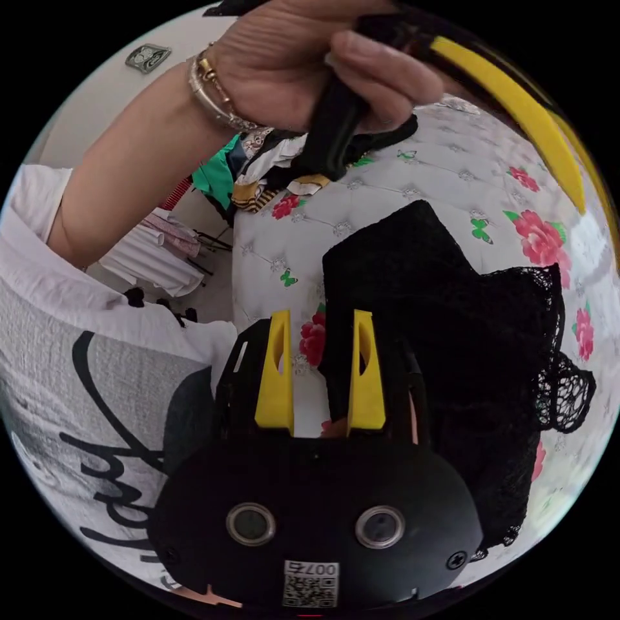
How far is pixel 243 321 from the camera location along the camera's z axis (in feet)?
1.34

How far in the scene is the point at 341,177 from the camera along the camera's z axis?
0.37 metres
